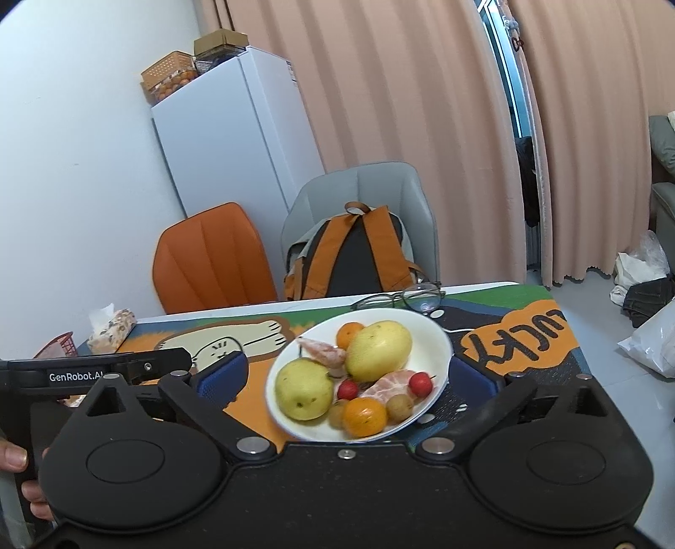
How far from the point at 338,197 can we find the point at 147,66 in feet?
3.815

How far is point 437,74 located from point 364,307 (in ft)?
4.059

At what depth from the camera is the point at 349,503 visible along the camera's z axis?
4.2cm

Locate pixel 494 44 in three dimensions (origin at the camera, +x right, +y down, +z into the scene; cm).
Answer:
(74.4, -118.3, 112.6)

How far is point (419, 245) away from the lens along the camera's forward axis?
748mm

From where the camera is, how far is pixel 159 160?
1.121 meters

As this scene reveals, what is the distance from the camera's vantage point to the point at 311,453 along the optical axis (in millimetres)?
55

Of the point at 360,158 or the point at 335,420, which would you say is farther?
the point at 360,158

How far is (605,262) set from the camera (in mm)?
1338

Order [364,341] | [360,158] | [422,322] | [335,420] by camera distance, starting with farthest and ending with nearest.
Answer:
1. [360,158]
2. [422,322]
3. [364,341]
4. [335,420]

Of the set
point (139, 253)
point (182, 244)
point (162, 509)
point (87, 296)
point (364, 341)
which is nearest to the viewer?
point (162, 509)

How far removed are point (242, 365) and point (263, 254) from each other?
3.351 feet

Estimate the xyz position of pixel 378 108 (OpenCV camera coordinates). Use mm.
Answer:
(148, -790, 1305)

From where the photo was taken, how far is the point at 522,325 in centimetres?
35.2

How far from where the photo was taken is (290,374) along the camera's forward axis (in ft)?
0.975

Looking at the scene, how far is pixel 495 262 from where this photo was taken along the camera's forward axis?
4.921ft

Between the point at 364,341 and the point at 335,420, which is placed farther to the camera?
the point at 364,341

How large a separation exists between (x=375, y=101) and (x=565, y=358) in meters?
1.366

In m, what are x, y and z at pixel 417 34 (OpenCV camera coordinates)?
(0.322, -1.106, 1.082)

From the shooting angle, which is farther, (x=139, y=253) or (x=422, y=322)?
(x=139, y=253)

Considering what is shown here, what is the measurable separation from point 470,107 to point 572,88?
0.548 m

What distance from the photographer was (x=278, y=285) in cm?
119.5

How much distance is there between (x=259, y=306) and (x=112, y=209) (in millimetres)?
806
